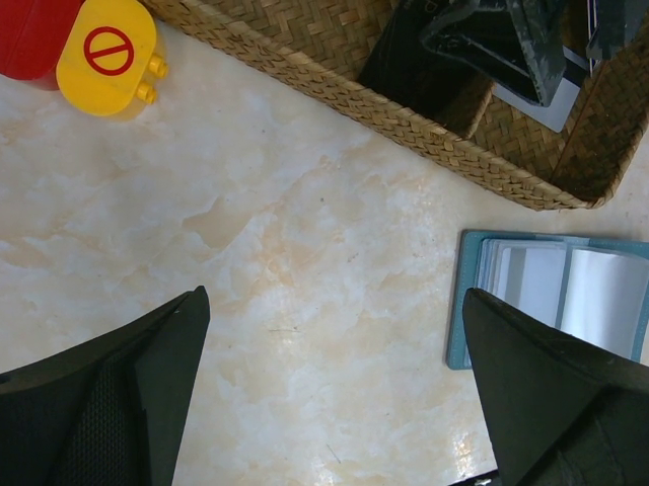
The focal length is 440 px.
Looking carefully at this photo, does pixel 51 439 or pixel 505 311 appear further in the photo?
pixel 505 311

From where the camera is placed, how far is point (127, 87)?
0.22 metres

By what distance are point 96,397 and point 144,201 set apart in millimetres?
208

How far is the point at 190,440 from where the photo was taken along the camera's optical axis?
300mm

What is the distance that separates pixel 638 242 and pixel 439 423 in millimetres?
204

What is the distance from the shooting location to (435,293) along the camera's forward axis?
0.32 metres

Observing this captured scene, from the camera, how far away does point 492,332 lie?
11.9 centimetres

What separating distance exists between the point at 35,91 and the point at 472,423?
372mm

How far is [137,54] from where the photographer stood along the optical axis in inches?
8.57

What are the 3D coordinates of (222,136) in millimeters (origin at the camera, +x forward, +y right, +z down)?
(272, -63, -66)

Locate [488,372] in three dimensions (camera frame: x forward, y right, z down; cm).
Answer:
(12.2, 4.6, 3.6)

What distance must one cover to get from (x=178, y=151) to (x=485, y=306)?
21.1cm

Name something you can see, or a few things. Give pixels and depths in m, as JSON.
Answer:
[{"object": "tray", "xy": [404, 111], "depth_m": 0.229}, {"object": "card holder", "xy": [556, 294], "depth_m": 0.318}]

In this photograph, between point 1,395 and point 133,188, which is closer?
point 1,395

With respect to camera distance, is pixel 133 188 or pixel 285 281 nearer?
pixel 133 188

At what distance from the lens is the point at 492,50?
20.1cm

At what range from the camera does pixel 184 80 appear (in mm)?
263

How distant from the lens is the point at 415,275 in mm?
310
